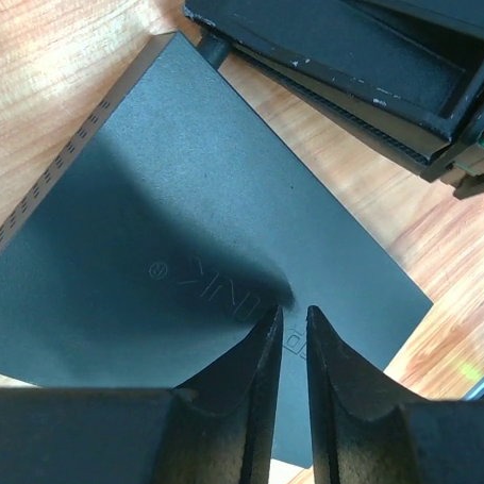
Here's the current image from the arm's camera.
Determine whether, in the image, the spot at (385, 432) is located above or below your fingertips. Below.
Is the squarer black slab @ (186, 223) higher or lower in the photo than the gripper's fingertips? Higher.
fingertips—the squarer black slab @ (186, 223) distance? 0.050 metres.
